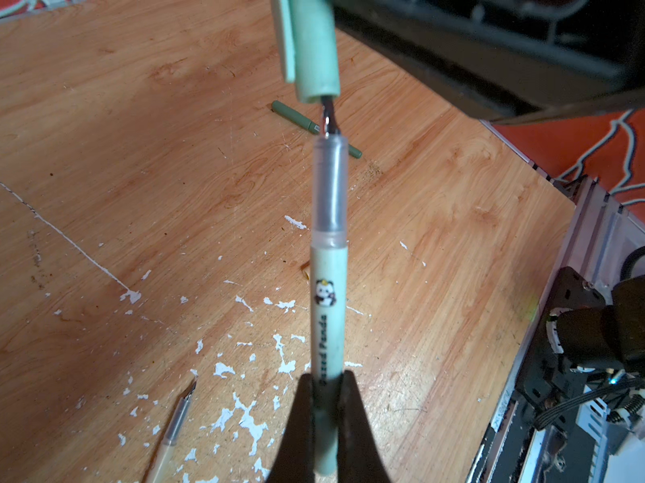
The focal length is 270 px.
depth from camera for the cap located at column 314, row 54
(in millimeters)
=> 71
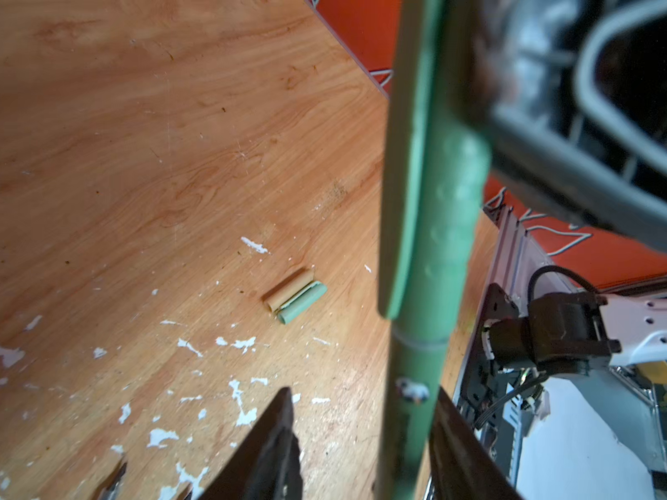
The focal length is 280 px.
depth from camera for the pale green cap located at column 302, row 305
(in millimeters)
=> 291
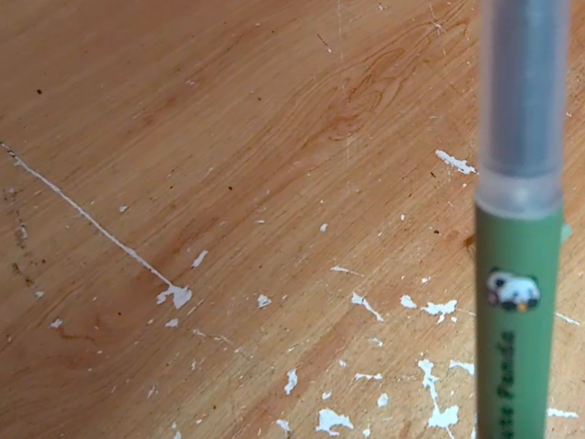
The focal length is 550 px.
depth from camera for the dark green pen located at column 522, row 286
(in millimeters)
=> 68
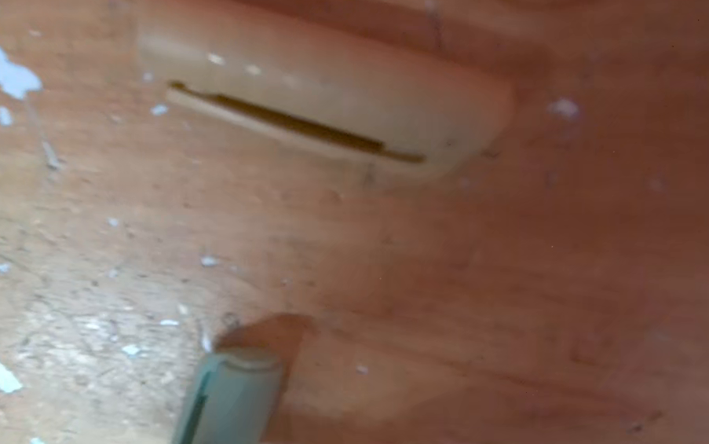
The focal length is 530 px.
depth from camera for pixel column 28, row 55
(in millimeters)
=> 93
